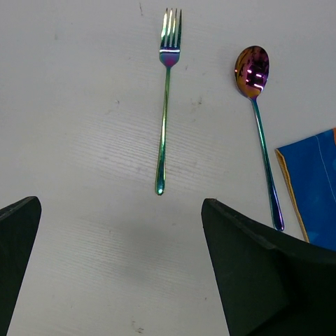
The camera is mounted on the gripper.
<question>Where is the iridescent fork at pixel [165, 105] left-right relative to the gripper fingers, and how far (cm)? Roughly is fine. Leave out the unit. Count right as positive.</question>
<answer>+4</answer>
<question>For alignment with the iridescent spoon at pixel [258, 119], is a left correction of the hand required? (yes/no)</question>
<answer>No.</answer>
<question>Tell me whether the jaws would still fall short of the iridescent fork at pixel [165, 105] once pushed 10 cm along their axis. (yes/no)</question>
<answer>Yes.</answer>
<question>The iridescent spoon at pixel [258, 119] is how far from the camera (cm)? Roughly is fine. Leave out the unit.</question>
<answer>31</answer>
